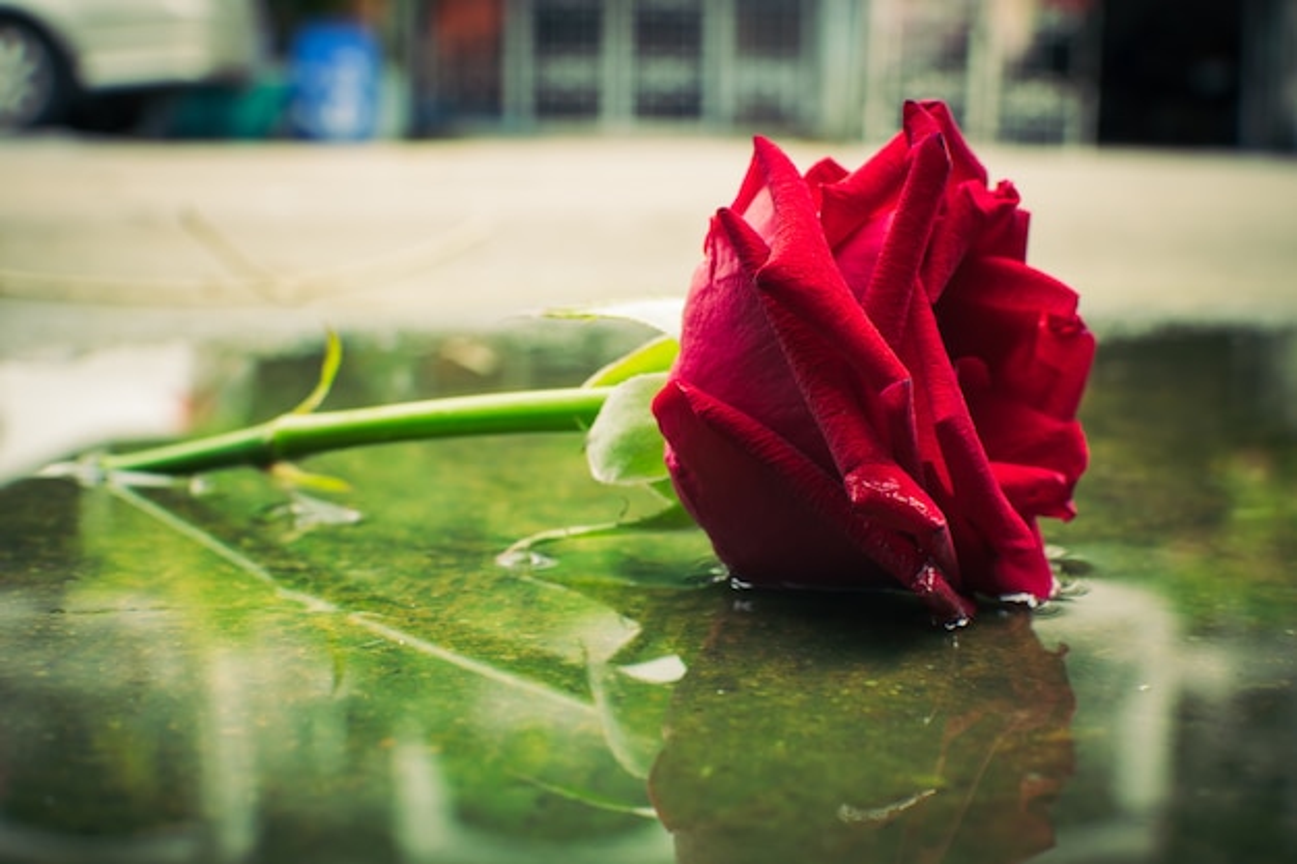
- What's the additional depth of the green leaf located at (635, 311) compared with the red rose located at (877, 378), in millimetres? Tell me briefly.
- About 56mm further away.
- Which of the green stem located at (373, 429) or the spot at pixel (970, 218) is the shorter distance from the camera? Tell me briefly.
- That's the spot at pixel (970, 218).
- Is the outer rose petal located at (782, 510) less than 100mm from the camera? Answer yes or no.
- No.
